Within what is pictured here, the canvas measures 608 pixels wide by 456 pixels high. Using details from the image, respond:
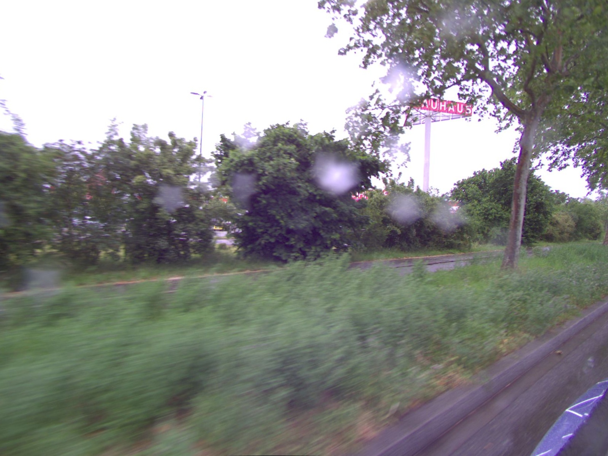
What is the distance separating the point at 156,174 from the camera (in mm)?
9895

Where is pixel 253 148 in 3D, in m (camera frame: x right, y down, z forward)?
(-1.85, -2.81, 13.64)

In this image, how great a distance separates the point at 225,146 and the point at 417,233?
1280cm

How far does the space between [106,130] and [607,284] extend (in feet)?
41.0

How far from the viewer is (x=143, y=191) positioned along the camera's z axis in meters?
10.0

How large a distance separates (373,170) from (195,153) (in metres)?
7.10

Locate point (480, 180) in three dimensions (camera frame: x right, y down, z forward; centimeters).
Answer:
(1428, -370, 3188)

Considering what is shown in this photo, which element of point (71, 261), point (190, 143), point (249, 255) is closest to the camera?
point (71, 261)

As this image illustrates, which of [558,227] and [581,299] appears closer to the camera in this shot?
[581,299]

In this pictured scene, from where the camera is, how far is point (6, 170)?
6571mm

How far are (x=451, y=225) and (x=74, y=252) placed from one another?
19.0 metres

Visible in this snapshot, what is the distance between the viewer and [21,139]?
7.59 metres

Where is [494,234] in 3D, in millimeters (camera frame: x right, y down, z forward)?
(14091, 477, 29264)

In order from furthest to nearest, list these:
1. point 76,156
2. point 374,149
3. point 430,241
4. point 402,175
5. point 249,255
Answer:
point 430,241, point 402,175, point 374,149, point 249,255, point 76,156

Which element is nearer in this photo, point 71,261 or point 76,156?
point 76,156

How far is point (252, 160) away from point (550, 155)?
2143 centimetres

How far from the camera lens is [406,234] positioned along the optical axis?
20.1m

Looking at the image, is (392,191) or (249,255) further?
(392,191)

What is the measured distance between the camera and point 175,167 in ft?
33.7

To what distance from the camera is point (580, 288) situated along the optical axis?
669 centimetres

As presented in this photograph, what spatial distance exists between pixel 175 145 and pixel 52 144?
2.89 m

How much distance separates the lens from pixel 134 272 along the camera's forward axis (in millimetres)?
9446

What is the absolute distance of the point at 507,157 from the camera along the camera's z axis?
3082cm
